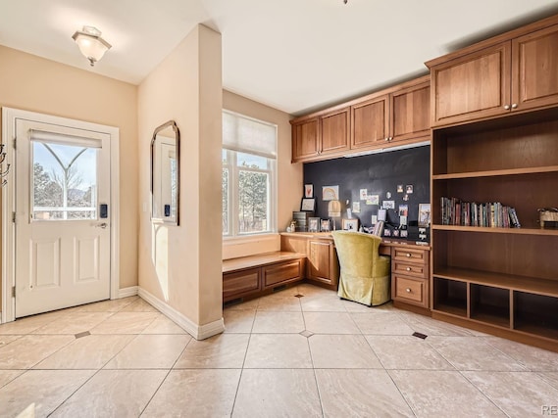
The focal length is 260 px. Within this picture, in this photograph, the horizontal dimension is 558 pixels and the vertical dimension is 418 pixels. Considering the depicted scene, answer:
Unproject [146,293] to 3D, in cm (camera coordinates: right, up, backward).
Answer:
(-159, -102, -327)

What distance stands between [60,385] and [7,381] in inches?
14.4

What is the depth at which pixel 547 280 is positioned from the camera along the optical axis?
231 cm

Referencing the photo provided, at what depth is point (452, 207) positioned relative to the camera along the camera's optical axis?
8.72 ft

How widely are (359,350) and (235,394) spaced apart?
1.02 m

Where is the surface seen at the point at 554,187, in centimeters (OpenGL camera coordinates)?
(253, 20, -231)

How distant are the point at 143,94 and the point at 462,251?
419 cm

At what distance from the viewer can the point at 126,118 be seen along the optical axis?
135 inches

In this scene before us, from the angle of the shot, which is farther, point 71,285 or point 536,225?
point 71,285

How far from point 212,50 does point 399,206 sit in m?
2.85

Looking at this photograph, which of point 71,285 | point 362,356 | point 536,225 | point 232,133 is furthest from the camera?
point 232,133

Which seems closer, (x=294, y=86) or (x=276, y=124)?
(x=294, y=86)

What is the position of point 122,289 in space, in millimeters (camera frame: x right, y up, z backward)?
(-1955, -1006, -3398)

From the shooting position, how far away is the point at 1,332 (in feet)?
8.28

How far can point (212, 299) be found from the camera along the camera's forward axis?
2.42 metres

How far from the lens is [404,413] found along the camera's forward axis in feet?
4.79

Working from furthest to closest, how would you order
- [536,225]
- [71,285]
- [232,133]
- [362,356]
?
[232,133]
[71,285]
[536,225]
[362,356]

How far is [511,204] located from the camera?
2.52 meters

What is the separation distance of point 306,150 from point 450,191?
214cm

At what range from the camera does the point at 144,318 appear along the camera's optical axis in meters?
2.78

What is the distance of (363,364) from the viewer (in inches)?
75.4

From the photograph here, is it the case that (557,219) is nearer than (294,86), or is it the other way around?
(557,219)

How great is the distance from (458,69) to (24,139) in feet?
14.3
